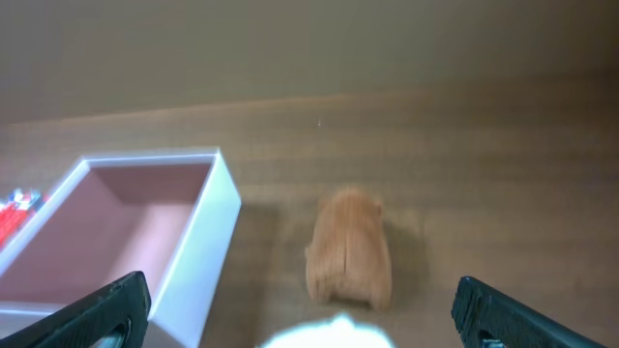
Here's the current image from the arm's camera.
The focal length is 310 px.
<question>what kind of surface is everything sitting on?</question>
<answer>it's all on a brown surface with a wood-grain look.</answer>
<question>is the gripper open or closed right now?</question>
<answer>the gripper is open, with its two dark fingers spread apart.</answer>
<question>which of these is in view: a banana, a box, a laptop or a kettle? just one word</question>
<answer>box</answer>
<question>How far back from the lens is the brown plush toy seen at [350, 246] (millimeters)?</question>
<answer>Approximately 269 mm.</answer>
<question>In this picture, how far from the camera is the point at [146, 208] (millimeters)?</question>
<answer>Approximately 444 mm.</answer>
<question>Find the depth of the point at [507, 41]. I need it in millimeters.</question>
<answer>Approximately 505 mm.</answer>
